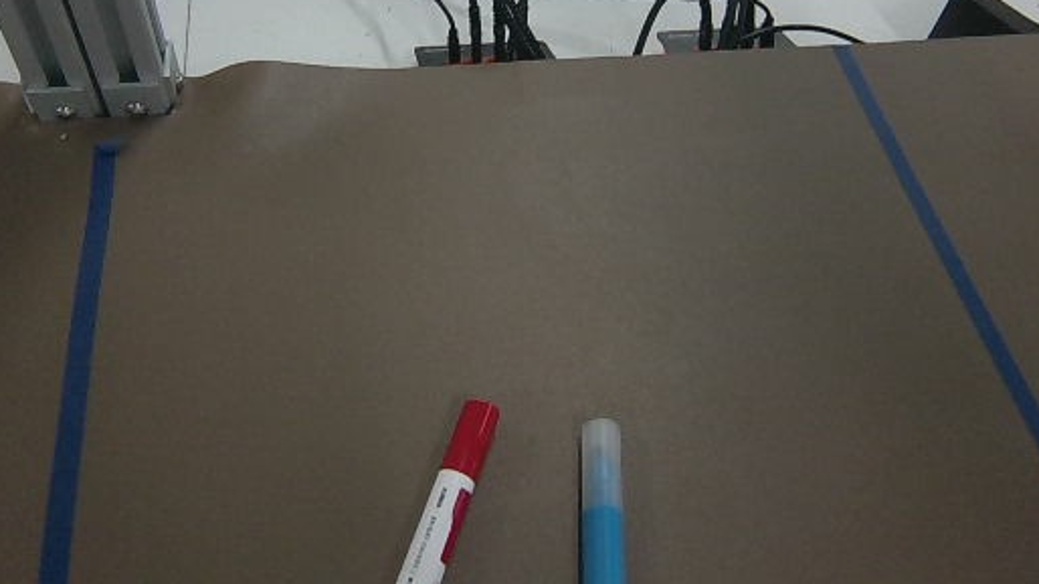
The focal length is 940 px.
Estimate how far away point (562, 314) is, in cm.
41.9
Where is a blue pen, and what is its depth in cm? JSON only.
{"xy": [599, 437], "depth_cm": 37.2}
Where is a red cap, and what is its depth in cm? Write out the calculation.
Pixel: (474, 433)
Endpoints: (459, 472), (485, 402)
Apparent span = sqrt((485 - 459)^2 + (472 - 402)^2) = 75 px
Physical span: about 2.9 cm
Depth = focal length * physical span / apparent span = 940 * 2.9 / 75 = 36.3 cm
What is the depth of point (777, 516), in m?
0.368
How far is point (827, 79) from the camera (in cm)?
53.0
